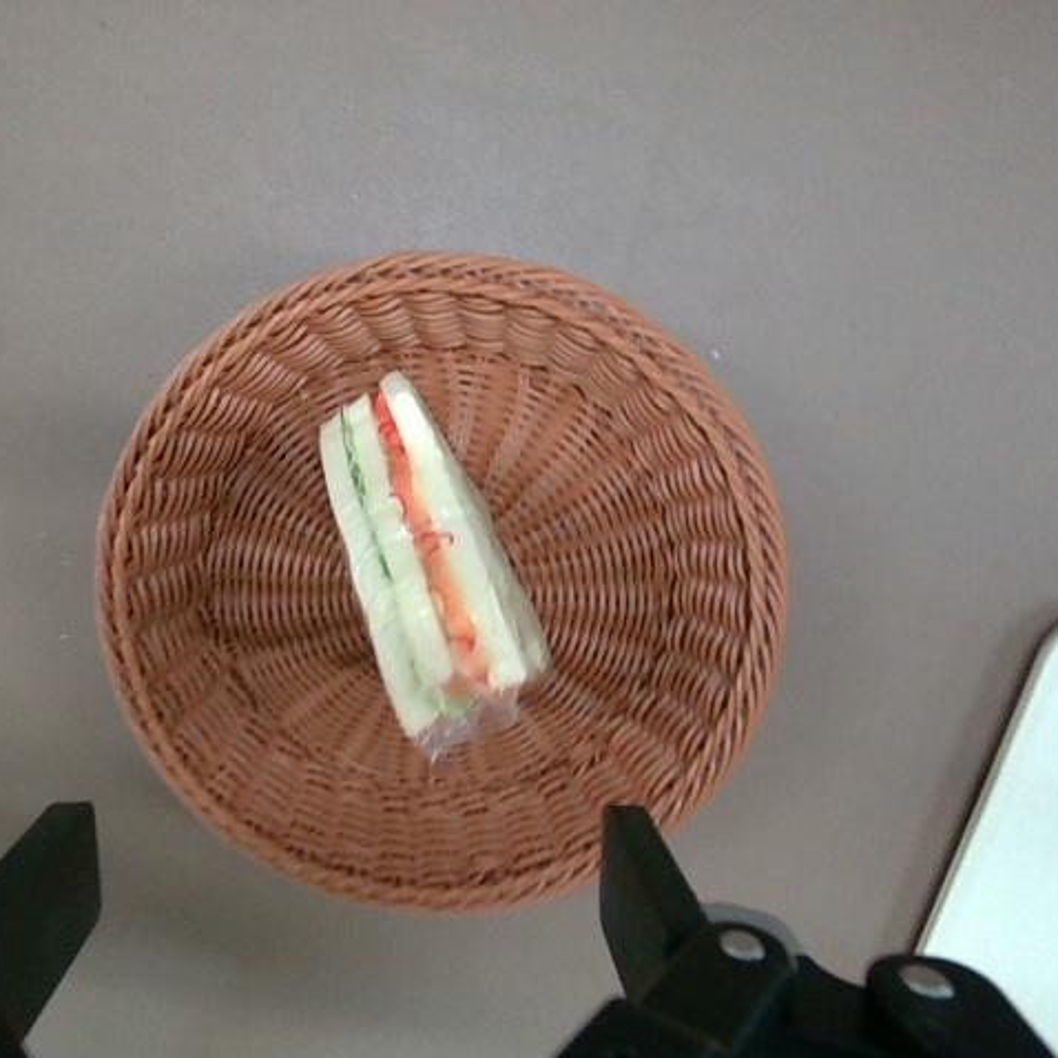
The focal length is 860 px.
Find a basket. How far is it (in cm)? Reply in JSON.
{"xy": [618, 470], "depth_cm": 39.0}
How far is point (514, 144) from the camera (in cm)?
37.1
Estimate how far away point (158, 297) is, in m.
0.390
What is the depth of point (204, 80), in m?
0.368
